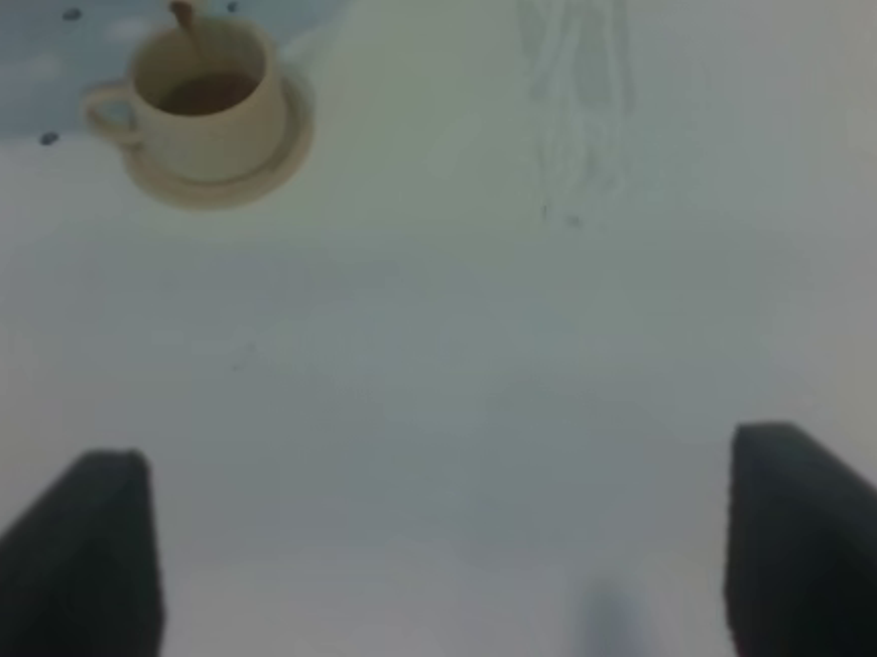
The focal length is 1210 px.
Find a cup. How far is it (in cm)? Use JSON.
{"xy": [220, 148], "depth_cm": 43.5}
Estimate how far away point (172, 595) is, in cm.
35.6
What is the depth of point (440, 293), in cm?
42.1
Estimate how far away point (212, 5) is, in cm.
52.7
